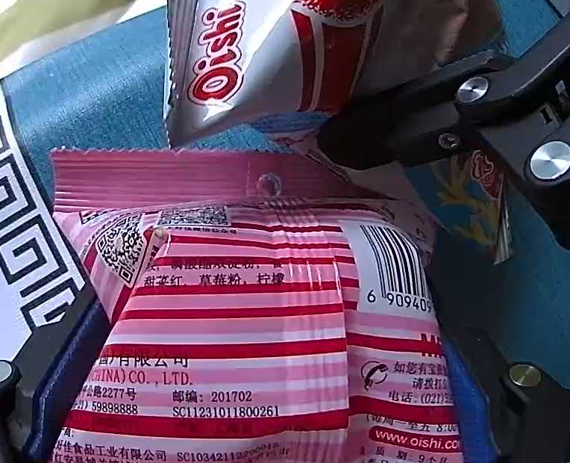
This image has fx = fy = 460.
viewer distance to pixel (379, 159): 4.4 inches
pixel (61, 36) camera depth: 12.7 inches
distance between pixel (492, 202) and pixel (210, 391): 4.0 inches
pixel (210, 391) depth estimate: 3.0 inches
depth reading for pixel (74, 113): 5.9 inches
